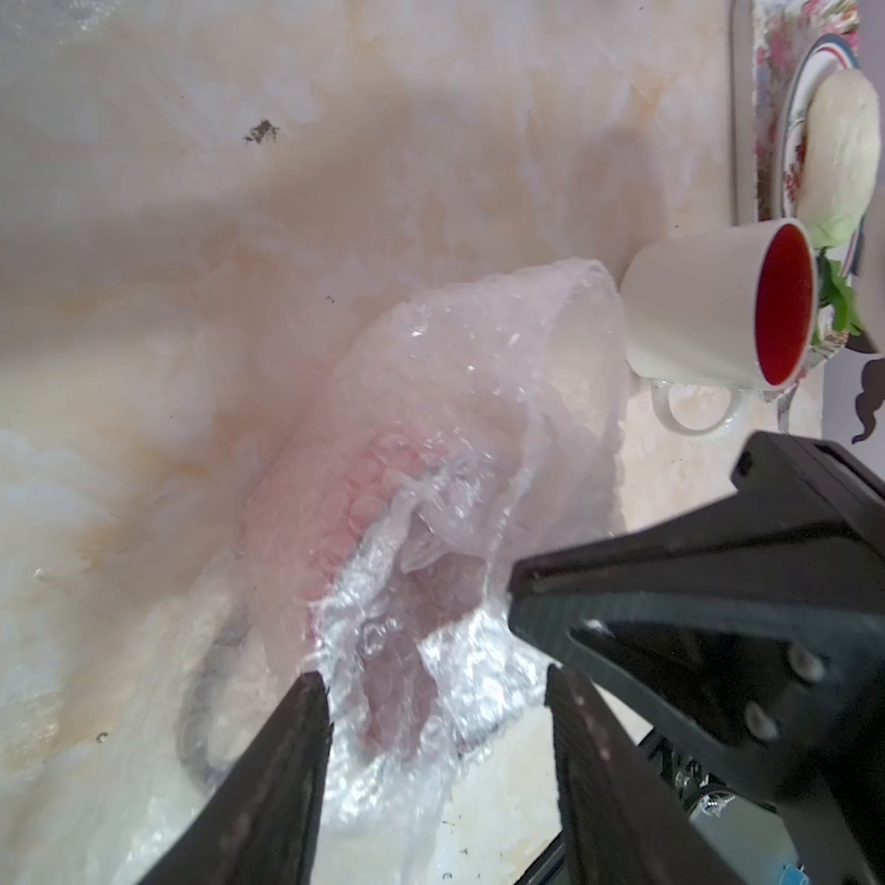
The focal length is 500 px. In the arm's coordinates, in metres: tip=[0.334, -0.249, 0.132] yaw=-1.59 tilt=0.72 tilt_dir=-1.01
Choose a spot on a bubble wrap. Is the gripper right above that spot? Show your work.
Bubble wrap: pixel (376, 594)
Going straight down, the gripper lands at: (348, 633)
Gap right in the picture: about 0.009 m
Gap up in the picture: about 0.007 m
Picture right, in the arm's axes = (cos(yaw), sin(yaw)) = (cos(-1.59), sin(-1.59)) = (-0.019, -1.000)
Picture up, in the arm's axes = (-sin(yaw), cos(yaw)) = (1.000, -0.019)
Move = gap right * picture right + gap up * picture up = 0.009 * (-0.019, -1.000) + 0.007 * (1.000, -0.019) = (0.007, -0.009) m
New position = tip + move = (0.334, -0.249) + (0.007, -0.009) = (0.341, -0.258) m
Length of the move = sqrt(0.007^2 + (-0.009)^2) = 0.011 m
Lined up (within 0.02 m)? 0.011 < 0.02, so yes
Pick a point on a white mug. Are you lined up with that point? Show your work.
White mug: pixel (720, 293)
Going straight down, the gripper lands at: (348, 633)
Gap right in the picture: about 0.222 m
Gap up in the picture: about 0.098 m
Picture right, in the arm's axes = (cos(yaw), sin(yaw)) = (cos(-1.59), sin(-1.59)) = (-0.019, -1.000)
Picture up, in the arm's axes = (-sin(yaw), cos(yaw)) = (1.000, -0.019)
Move = gap right * picture right + gap up * picture up = 0.222 * (-0.019, -1.000) + 0.098 * (1.000, -0.019) = (0.094, -0.224) m
New position = tip + move = (0.334, -0.249) + (0.094, -0.224) = (0.428, -0.473) m
Length of the move = sqrt(0.094^2 + (-0.224)^2) = 0.243 m
Lined up (within 0.02 m)? 0.243 >= 0.02, so no
